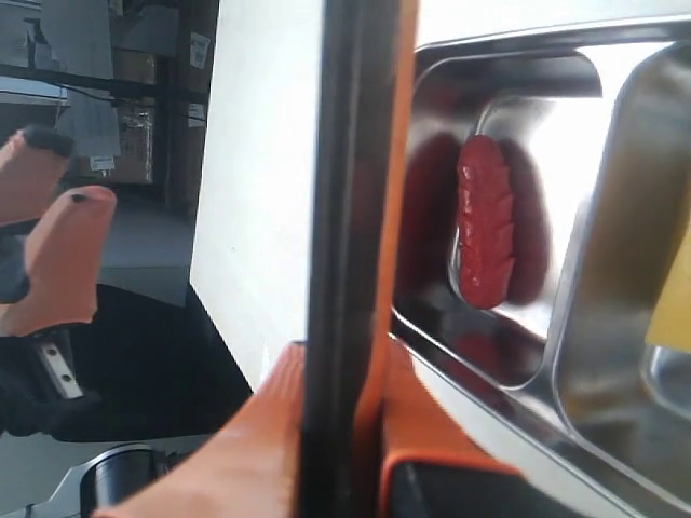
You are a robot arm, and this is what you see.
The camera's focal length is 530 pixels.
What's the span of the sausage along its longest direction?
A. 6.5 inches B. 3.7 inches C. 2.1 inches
B. 3.7 inches

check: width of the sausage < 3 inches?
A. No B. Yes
B. Yes

